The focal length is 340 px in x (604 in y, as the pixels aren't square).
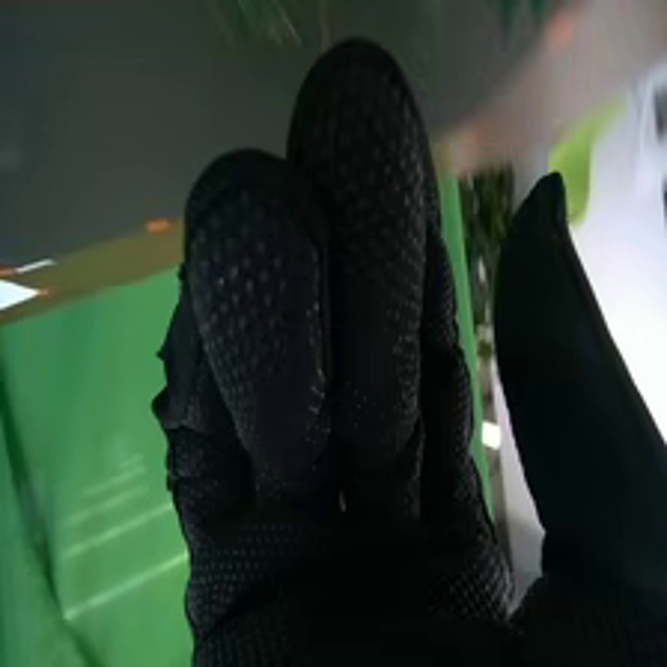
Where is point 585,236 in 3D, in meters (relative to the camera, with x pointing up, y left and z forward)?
(0.383, -1.787, 2.401)

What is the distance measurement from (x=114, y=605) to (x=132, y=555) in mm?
109

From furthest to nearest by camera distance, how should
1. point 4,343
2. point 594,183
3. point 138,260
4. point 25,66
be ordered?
point 594,183, point 4,343, point 138,260, point 25,66

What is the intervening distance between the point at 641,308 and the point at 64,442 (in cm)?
340.6

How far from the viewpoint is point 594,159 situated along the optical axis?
7.712 feet

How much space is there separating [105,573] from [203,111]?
4.227 ft

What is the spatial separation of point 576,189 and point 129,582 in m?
2.92

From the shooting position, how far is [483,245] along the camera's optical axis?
8.479ft

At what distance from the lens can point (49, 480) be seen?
109.9 cm

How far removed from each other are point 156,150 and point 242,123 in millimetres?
52

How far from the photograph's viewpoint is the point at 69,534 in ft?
3.63

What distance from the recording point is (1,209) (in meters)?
0.20

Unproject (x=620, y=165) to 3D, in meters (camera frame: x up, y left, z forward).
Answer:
(0.655, -1.991, 2.337)

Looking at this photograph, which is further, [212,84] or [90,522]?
[90,522]

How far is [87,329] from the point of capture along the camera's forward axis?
112.7cm

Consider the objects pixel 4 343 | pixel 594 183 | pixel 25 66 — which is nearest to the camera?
pixel 25 66

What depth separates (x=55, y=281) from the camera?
306 millimetres

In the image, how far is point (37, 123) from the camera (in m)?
0.15

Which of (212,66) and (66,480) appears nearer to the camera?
(212,66)

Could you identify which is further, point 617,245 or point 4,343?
point 617,245

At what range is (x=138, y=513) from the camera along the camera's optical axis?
1.15 metres

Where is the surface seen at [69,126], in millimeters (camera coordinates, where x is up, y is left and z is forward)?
(56, 130, 163)

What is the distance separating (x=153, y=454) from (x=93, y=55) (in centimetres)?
118.5
